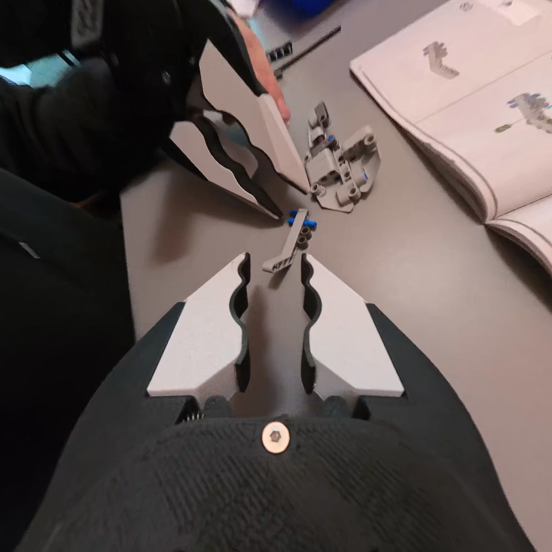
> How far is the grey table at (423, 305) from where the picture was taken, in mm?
The camera depth at the grey table at (423, 305) is 144 mm.
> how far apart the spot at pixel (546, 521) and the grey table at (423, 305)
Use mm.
The 3D distance between the spot at pixel (546, 521) and the grey table at (423, 305) comes to 104 mm.
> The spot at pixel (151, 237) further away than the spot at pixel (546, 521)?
yes
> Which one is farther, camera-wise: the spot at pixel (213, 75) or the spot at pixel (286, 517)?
Of the spot at pixel (213, 75) and the spot at pixel (286, 517), the one with the larger depth is the spot at pixel (213, 75).
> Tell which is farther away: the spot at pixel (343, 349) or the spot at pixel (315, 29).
As for the spot at pixel (343, 349) and the spot at pixel (315, 29), the farther away is the spot at pixel (315, 29).
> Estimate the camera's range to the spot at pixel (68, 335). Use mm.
The camera depth at the spot at pixel (68, 335) is 177 mm.
